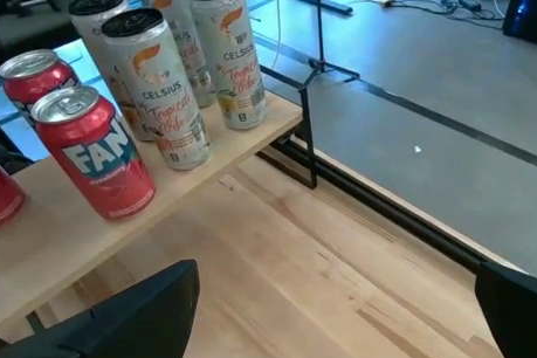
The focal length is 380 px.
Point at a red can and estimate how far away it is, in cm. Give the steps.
Location: (35, 74)
Edges: (11, 100), (59, 59)
Apparent size = sqrt((59 - 11)^2 + (100 - 59)^2) = 63 px
Actual size: about 6.0 cm
Depth = focal length * actual size / apparent size = 380 * 6.0 / 63 = 36.2 cm
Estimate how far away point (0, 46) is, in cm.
73.6
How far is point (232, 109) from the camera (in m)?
0.45
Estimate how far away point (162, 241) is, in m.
0.56
